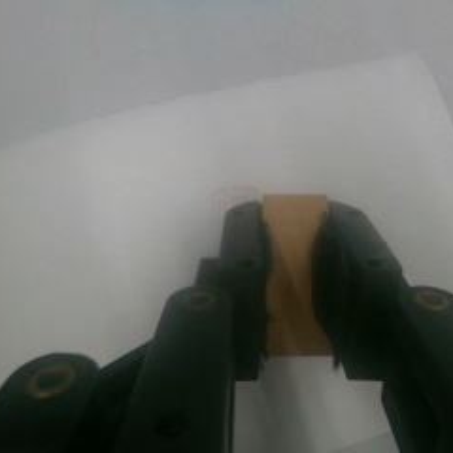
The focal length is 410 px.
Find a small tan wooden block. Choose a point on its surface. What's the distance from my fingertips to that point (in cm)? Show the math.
Where the fingertips would meet: at (290, 250), depth ≈ 11.2 cm
Small tan wooden block: at (293, 274), depth ≈ 9.2 cm
Ahead = object depth - fingertip depth = 9.2 - 11.2 = -2.0 cm
Right of the fingertips ≈ -0.1 cm
Down from the fingertips ≈ 0.4 cm
Total distance = √(ahead² + right² + down²) = √((-2.0)² + (-0.1)² + 0.4²) = 2.0 cm
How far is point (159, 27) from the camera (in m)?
0.13
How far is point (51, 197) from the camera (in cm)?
11.3
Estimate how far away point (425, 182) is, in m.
0.12
